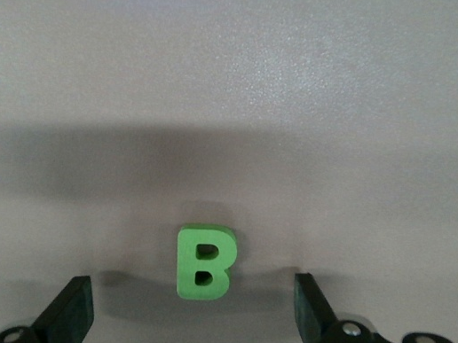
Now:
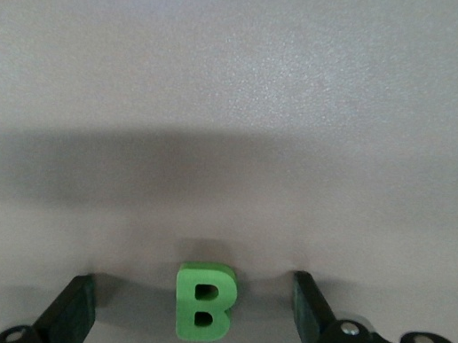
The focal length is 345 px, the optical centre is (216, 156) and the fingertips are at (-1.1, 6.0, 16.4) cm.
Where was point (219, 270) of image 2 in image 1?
[220, 230]
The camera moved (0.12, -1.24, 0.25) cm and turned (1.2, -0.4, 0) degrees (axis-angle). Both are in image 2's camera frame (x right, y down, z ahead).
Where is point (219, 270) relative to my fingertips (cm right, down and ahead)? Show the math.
Same point in image 1: (220, 230)
Lens distortion: small
With the camera's turn undone = (220, 230) rotated by (-1.2, 0.4, 0) degrees = (222, 238)
Shift in y = 238 - 270 = -32 px
Pixels from centre = 238 - 156 = 82 px
Depth = (focal length * move down - pixels from centre * move ahead) / shift = (345 * (-1.24) - 82 * 0.25) / (-32) = (-427.8 - 20.5) / (-32) = -448.3 / (-32) = 14.0 cm
Right of the camera = (x - centre x) * depth / focal length = (219 - 216) * 14.0 / 345 = 0.1 cm
Down from the camera = (y - centre y) * depth / focal length = (270 - 156) * 14.0 / 345 = 4.6 cm
From the fingertips = (right, down, depth) - fingertips = (0.1, 4.6, 14.0) - (-1.1, 6.0, 16.4) = (1.2, -1.4, -2.4) cm
Would closing now pinch that exact spot? maybe
